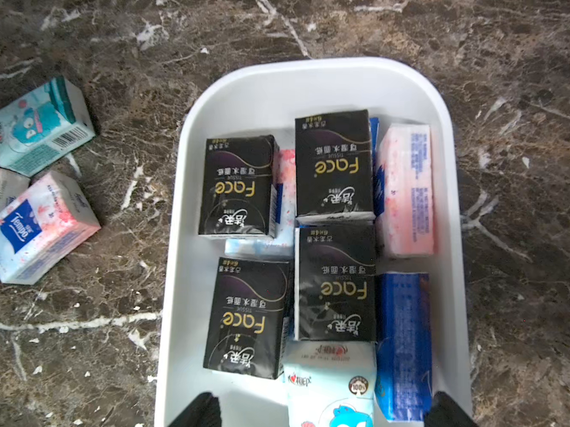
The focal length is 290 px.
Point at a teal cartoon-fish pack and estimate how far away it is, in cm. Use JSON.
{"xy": [332, 410], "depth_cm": 16.0}
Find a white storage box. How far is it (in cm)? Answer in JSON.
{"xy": [311, 73], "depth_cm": 18.0}
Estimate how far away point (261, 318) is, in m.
0.17
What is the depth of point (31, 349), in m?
0.24
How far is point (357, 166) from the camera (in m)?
0.17
